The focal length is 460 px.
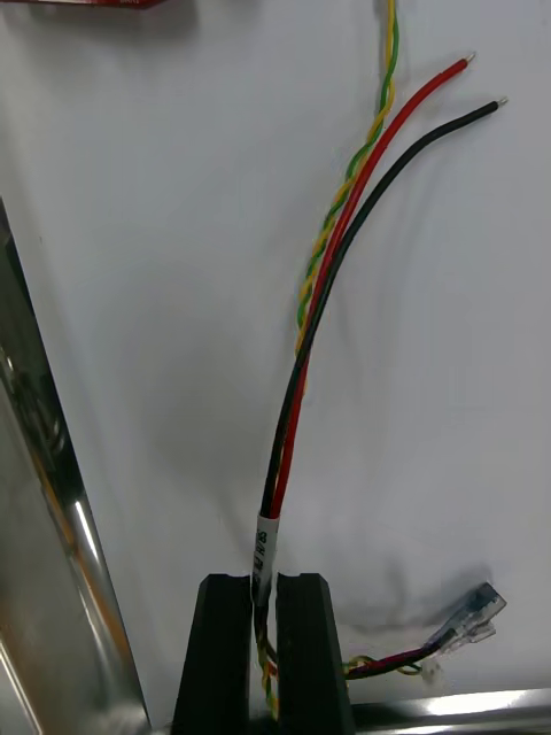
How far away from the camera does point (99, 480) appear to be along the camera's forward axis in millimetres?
122

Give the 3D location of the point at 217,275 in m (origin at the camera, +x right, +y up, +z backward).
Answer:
(-0.011, 0.021, -0.104)

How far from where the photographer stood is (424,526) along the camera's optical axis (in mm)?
125

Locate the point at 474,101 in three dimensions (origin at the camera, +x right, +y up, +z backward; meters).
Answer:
(0.043, 0.054, -0.092)

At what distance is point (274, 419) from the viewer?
0.378 ft

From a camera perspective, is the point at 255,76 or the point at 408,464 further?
the point at 408,464

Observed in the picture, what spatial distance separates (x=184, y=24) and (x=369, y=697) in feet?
0.63

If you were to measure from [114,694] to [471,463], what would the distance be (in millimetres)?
128

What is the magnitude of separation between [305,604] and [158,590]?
0.06 m

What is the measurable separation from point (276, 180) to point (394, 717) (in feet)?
0.55

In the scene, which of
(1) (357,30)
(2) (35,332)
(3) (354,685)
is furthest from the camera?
(3) (354,685)

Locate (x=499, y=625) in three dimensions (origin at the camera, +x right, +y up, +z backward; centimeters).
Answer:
(7.1, -7.8, -13.6)

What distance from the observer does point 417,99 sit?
92mm

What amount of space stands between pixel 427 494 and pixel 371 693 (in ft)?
0.25

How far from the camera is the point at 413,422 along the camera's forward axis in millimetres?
115

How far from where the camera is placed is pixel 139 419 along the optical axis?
0.381 ft

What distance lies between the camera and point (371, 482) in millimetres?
120

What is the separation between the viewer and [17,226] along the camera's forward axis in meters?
0.10

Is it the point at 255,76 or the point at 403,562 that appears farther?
the point at 403,562

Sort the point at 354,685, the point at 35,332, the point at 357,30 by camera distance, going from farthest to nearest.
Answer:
the point at 354,685
the point at 35,332
the point at 357,30

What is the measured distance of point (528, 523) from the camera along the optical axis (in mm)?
124

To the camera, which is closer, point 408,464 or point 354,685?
point 408,464

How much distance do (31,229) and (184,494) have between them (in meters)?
0.08
